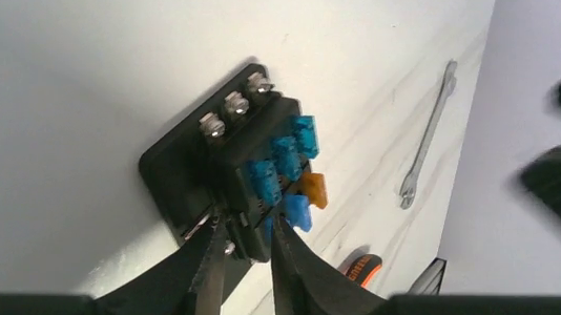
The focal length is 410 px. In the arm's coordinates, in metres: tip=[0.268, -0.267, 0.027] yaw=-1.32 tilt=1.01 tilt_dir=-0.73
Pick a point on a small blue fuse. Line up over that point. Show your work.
Small blue fuse: pixel (263, 170)
Where the gripper would land: (214, 214)
Offset right in the picture ≈ 0.010 m
Offset up in the picture ≈ 0.019 m
Picture right, in the arm's axes = (cos(yaw), sin(yaw)) = (cos(-1.32), sin(-1.32)) = (0.248, -0.969)
Picture up, in the arm's axes = (-sin(yaw), cos(yaw)) = (0.969, 0.248)
Move = offset right × picture right + offset up × picture up = 0.010 × (0.248, -0.969) + 0.019 × (0.969, 0.248) = (0.021, -0.005) m
Target = tip + move = (0.268, -0.267) + (0.021, -0.005) = (0.289, -0.272) m
Length of the move = √(0.021² + (-0.005)²) = 0.022 m
Lined up before the move (within 0.02 m)? 0.022 ≥ 0.02, so no
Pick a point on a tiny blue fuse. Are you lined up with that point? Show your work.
Tiny blue fuse: pixel (297, 212)
Where the gripper would land: (214, 214)
Offset right in the picture ≈ 0.034 m
Offset up in the picture ≈ -0.008 m
Picture right, in the arm's axes = (cos(yaw), sin(yaw)) = (cos(-1.32), sin(-1.32)) = (0.248, -0.969)
Picture up, in the arm's axes = (-sin(yaw), cos(yaw)) = (0.969, 0.248)
Move = offset right × picture right + offset up × picture up = 0.034 × (0.248, -0.969) + (-0.008) × (0.969, 0.248) = (0.001, -0.035) m
Target = tip + move = (0.268, -0.267) + (0.001, -0.035) = (0.269, -0.302) m
Length of the move = √(0.001² + (-0.035)²) = 0.035 m
Lined up (within 0.02 m)? 0.035 ≥ 0.02, so no
